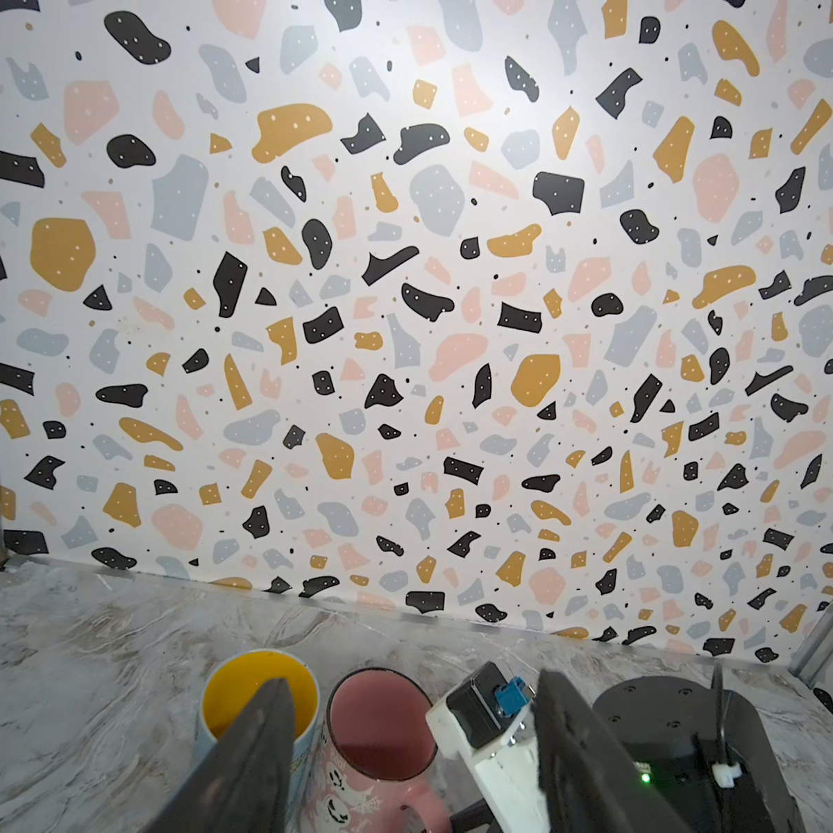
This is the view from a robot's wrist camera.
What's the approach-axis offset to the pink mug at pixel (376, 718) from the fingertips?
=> 0.184 m
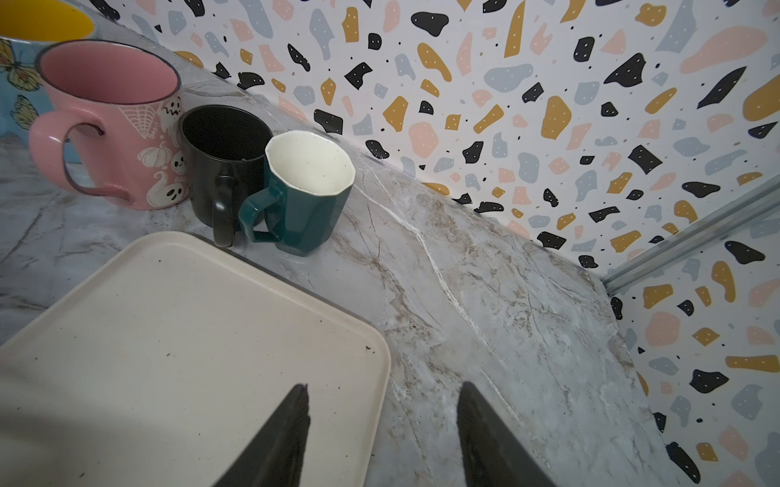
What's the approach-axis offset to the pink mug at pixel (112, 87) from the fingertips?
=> 0.229 m
